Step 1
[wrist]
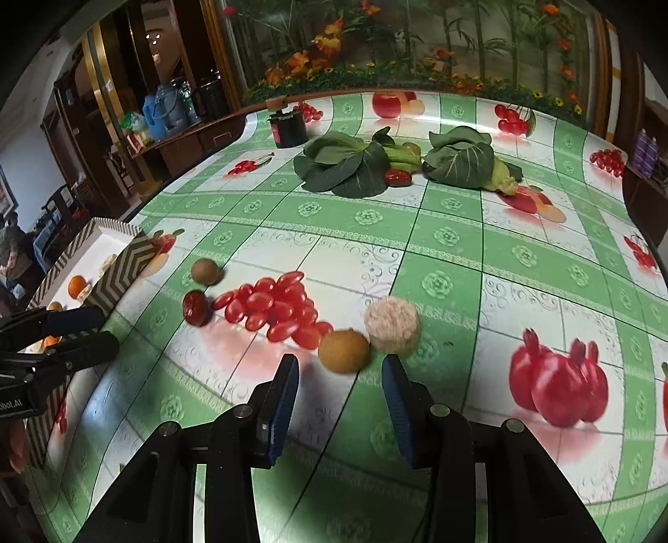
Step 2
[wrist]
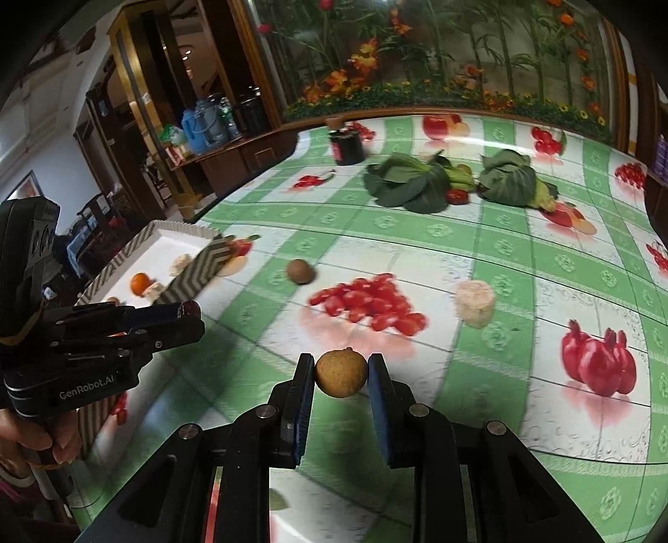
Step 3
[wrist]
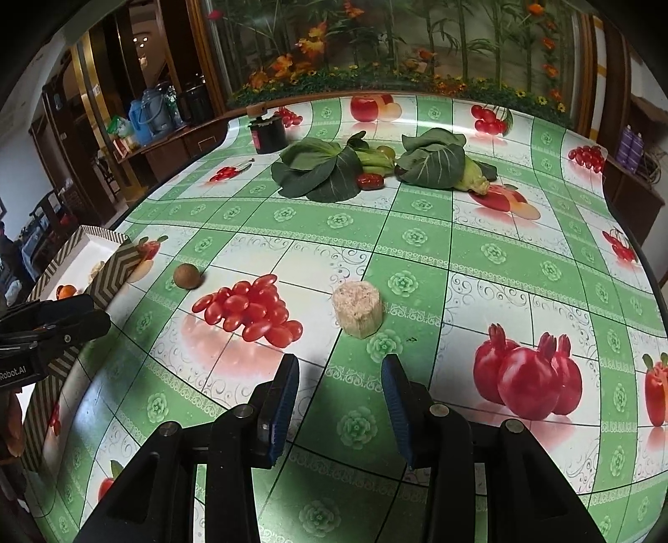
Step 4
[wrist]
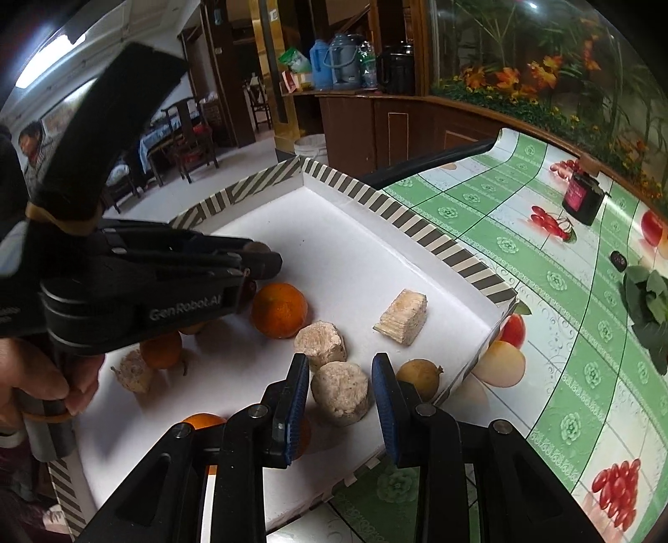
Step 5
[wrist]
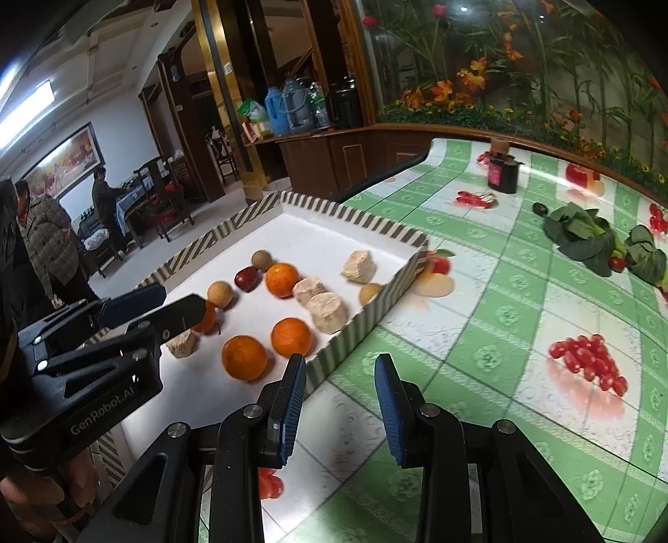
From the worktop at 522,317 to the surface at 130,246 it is 4129 millimeters.
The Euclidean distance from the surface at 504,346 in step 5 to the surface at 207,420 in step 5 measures 228 millimeters.
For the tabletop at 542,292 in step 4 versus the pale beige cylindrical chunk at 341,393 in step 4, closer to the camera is the pale beige cylindrical chunk.
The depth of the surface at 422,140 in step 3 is 241 millimeters.
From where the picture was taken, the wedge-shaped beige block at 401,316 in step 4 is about 129 millimeters away.
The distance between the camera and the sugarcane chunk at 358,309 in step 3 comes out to 139 millimeters.
